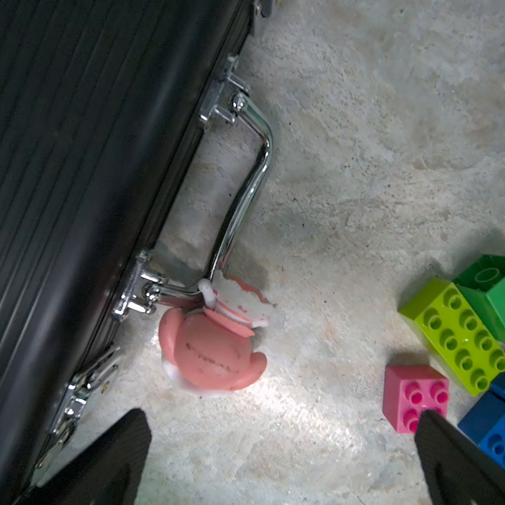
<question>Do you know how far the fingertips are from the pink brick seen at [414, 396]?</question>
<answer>4.3in.</answer>
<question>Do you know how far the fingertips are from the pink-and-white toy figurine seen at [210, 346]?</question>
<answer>2.1in.</answer>
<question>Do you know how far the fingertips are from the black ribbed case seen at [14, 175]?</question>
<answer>4.7in.</answer>
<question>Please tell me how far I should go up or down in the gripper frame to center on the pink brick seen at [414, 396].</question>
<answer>Down by 2.2in.</answer>
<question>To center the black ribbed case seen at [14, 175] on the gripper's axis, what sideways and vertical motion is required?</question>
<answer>Left by 3.6in, then up by 2.7in.</answer>
